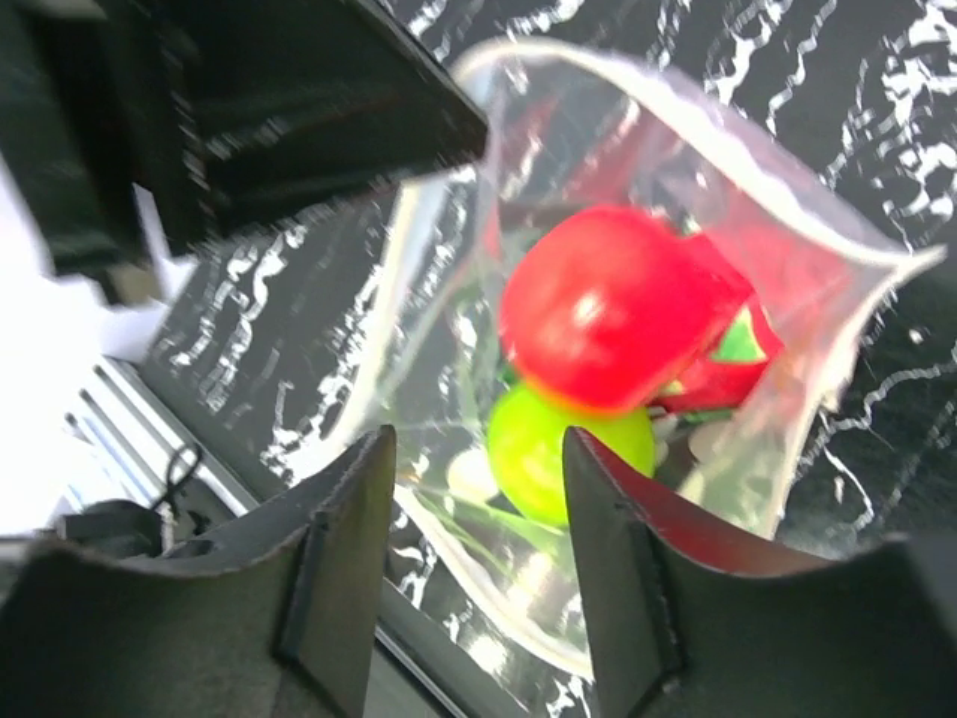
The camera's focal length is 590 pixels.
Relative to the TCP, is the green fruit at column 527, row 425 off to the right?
Yes

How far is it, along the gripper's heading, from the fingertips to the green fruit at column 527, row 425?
7.4cm

